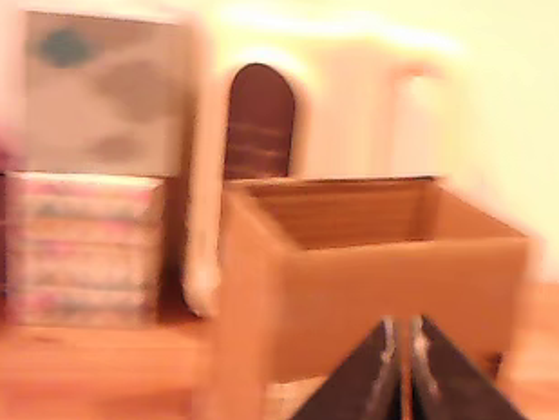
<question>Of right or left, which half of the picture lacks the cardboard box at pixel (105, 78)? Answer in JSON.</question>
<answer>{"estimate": "right"}</answer>
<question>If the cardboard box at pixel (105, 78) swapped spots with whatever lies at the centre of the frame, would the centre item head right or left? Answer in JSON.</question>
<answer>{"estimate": "left"}</answer>
